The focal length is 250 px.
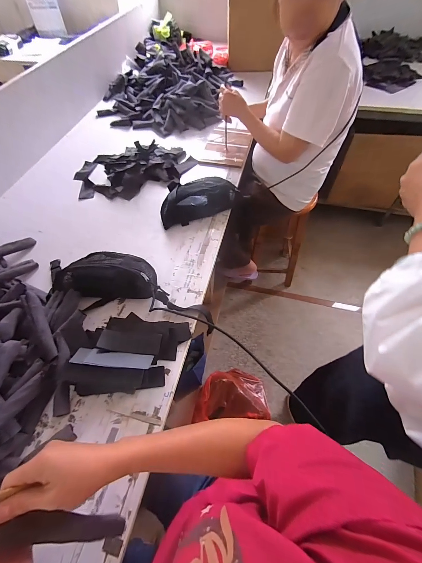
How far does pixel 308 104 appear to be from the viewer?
0.69 metres

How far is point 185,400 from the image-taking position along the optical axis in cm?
109.1

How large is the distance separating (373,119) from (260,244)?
839mm

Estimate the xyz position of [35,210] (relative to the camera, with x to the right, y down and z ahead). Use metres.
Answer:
(-0.626, -0.251, 0.878)

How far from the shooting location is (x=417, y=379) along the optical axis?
240 mm

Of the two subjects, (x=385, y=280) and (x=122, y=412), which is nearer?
(x=385, y=280)

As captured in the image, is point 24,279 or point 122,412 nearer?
point 122,412

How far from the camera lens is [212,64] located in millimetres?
1394

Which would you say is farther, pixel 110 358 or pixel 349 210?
pixel 349 210

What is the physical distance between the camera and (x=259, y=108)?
0.96 meters

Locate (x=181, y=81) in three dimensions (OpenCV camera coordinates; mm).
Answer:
(-142, -952, 1176)

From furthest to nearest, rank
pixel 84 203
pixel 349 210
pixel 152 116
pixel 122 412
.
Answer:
1. pixel 349 210
2. pixel 152 116
3. pixel 84 203
4. pixel 122 412

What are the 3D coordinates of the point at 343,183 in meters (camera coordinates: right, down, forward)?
(0.826, -0.612, 1.538)

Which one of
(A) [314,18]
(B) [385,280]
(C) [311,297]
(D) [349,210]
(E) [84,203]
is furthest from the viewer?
(C) [311,297]

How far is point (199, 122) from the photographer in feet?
3.76

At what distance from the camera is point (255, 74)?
137.7 centimetres

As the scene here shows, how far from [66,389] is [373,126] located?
1716mm

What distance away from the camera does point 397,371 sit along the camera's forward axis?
0.830 ft

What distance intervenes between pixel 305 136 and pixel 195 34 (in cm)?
157.1

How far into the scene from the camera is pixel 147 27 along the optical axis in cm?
159.7

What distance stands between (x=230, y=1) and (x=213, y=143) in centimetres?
83.3

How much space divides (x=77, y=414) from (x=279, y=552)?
0.49 meters

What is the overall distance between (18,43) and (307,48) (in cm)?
239.6
